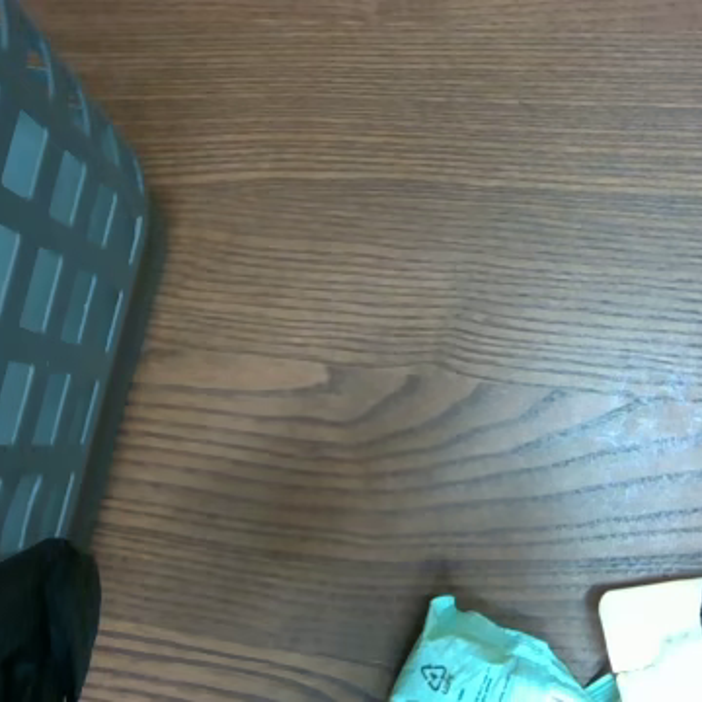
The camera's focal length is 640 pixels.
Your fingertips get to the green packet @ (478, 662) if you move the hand 0.031 m right, 0.133 m down and 0.088 m forward.
